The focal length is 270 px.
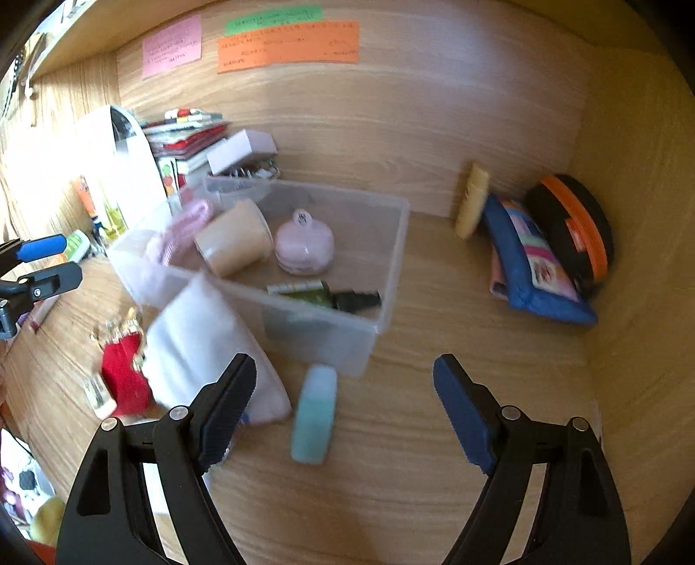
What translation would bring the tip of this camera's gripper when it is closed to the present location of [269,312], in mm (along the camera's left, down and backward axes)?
(48, -21, -33)

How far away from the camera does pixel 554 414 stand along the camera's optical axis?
0.542 ft

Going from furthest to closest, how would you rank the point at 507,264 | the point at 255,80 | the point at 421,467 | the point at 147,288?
1. the point at 255,80
2. the point at 507,264
3. the point at 147,288
4. the point at 421,467

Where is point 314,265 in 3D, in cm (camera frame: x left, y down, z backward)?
(2.9, -2.1, -26.1)

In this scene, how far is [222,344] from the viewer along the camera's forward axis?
0.148m

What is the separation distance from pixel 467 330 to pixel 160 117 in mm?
570

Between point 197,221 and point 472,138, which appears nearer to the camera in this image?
point 197,221

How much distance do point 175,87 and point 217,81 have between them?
9.2 cm

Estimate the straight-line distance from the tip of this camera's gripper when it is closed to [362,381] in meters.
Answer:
0.077

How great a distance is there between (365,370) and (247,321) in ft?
0.301

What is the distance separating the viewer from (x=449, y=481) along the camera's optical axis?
0.139 metres

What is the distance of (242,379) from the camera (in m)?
0.092

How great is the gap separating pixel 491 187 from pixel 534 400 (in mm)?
288

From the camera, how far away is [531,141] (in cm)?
25.7

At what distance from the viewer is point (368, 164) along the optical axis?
0.348 m

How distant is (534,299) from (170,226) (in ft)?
1.127

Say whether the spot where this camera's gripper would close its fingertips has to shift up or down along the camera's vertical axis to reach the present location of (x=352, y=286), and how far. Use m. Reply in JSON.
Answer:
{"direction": "up", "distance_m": 0.038}

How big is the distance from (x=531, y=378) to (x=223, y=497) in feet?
0.883

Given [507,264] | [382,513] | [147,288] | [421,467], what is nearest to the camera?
[382,513]

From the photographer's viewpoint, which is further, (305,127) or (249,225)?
(305,127)

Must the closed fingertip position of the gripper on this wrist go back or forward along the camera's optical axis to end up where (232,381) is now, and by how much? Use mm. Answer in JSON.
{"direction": "back", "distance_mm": 44}

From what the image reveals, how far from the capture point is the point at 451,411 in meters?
0.085

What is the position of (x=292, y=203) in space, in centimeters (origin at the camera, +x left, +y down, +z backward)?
(5.8, -9.4, -28.4)

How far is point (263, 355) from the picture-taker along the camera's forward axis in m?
0.164

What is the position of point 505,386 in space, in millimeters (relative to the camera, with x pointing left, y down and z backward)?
(-139, 86, -190)

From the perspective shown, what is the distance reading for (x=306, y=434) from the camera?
15.6 cm

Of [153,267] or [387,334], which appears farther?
[387,334]
